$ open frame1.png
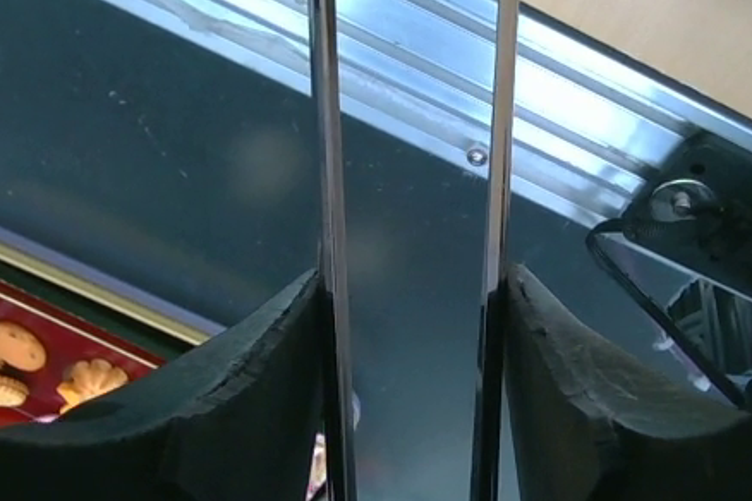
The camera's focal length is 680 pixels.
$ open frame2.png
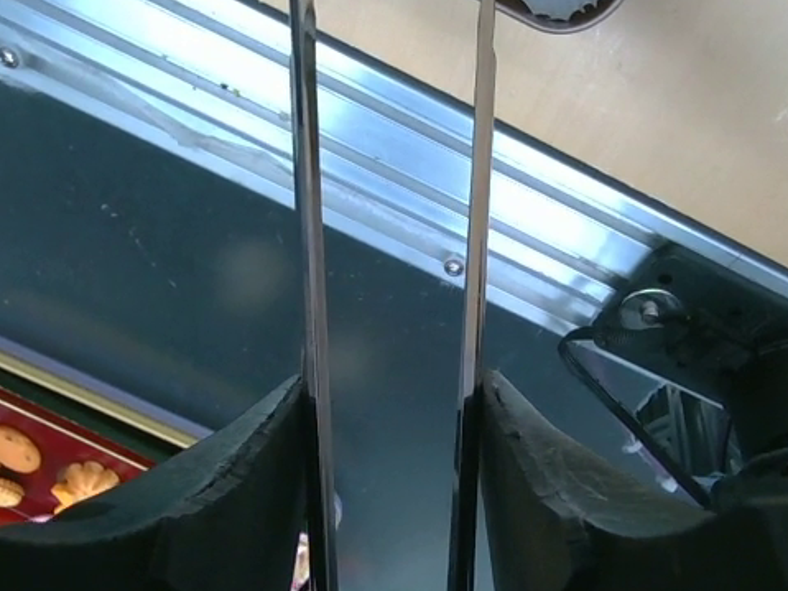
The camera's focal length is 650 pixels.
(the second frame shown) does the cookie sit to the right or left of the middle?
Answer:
left
